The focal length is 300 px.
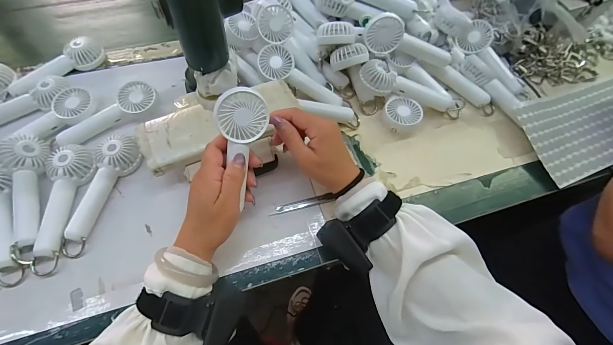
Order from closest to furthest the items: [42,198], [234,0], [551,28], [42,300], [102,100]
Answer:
[234,0] → [42,300] → [42,198] → [102,100] → [551,28]

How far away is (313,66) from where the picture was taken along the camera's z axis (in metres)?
0.47

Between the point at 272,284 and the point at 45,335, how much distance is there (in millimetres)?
671

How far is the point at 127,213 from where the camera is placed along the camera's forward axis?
0.38 meters

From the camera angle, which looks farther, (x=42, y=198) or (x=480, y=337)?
(x=42, y=198)

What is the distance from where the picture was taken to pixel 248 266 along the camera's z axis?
1.201 feet

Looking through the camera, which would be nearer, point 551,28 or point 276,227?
point 276,227

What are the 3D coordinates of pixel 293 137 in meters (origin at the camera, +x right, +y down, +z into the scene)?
(-0.016, -0.041, 0.346)

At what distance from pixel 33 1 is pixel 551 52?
46.41 inches

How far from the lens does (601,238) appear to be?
0.40 meters

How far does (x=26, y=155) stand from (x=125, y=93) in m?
0.15

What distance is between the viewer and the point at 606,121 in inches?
20.77

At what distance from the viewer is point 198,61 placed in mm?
279

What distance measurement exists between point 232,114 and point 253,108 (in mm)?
23

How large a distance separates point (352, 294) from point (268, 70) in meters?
0.39

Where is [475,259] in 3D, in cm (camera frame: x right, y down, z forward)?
(19.4, 10.0, 36.0)

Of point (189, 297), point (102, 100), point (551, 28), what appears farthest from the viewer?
point (551, 28)

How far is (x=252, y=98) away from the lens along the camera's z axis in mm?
303

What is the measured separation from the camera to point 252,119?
1.023ft

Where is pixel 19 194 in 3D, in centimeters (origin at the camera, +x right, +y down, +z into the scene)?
(-35.9, 2.7, 35.0)

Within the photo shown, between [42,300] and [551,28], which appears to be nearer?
[42,300]

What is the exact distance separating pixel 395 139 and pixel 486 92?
0.18 m

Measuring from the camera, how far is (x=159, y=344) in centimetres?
27.1
